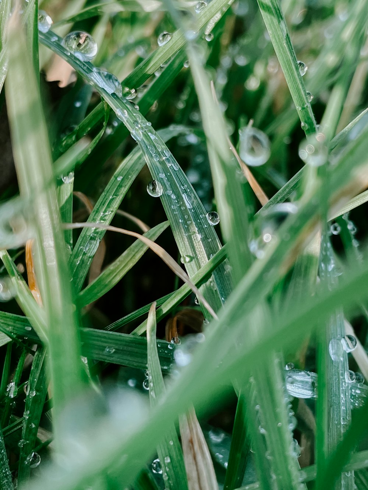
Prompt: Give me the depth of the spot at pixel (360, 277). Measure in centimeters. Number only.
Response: 3.8

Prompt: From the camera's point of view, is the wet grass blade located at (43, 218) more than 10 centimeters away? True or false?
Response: false

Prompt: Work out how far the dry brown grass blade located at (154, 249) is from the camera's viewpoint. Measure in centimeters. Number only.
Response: 5.7

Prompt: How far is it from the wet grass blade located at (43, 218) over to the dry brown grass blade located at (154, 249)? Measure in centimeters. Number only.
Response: 1.3

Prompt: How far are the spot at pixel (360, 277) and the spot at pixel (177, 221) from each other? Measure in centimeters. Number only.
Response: 2.6

